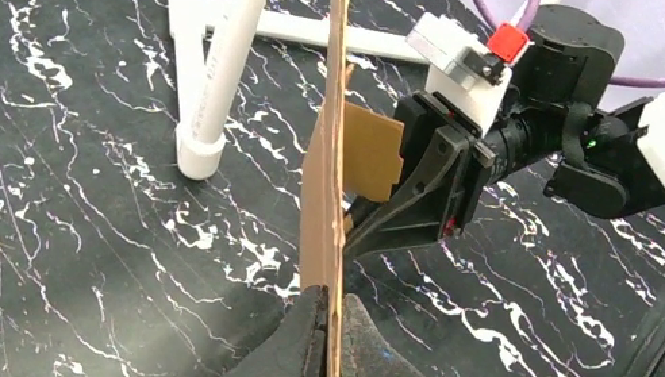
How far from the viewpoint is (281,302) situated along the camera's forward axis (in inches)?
18.11

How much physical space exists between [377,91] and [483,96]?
28.1cm

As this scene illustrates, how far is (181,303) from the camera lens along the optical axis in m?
0.432

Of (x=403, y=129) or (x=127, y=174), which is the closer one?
(x=403, y=129)

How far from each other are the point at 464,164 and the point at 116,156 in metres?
0.283

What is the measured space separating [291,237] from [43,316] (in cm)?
19.8

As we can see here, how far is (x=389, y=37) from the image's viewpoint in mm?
673

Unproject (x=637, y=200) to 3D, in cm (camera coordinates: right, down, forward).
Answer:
(22.1, 0.9, 41.9)

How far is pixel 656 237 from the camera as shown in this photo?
2.211 feet

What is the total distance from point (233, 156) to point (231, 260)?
4.19 inches

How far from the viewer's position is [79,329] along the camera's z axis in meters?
0.395

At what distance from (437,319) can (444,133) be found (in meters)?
0.190

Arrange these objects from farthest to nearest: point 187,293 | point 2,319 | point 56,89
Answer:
point 56,89 > point 187,293 > point 2,319

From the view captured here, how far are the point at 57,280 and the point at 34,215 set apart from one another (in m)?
0.056

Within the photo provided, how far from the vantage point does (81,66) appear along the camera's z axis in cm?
53.0

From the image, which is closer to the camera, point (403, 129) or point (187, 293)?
point (403, 129)

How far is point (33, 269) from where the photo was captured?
41.0cm

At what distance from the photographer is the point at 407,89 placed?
0.669 m

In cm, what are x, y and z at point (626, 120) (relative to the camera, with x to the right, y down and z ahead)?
(21.7, -5.0, 43.1)

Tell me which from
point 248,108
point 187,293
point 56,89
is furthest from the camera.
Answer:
point 248,108

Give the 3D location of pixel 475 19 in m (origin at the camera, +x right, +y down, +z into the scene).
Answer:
(0.194, -0.228, 0.809)

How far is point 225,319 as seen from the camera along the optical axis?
0.436 meters

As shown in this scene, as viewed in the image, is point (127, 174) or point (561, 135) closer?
point (561, 135)
